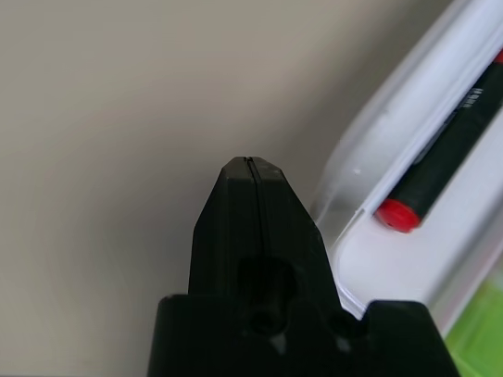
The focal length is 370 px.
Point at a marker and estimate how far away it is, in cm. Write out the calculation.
Position in the image: (411, 198)
Endpoints: (444, 123), (474, 145)
Size in the image = √((474 − 444)² + (145 − 123)²) = 37 px
Physical size ≈ 1.5 cm
Distance = focal length × physical size / size in the image = 370 × 1.5 / 37 = 15.0 cm
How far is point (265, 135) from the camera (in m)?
0.171
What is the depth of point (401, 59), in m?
0.182
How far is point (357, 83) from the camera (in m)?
0.178
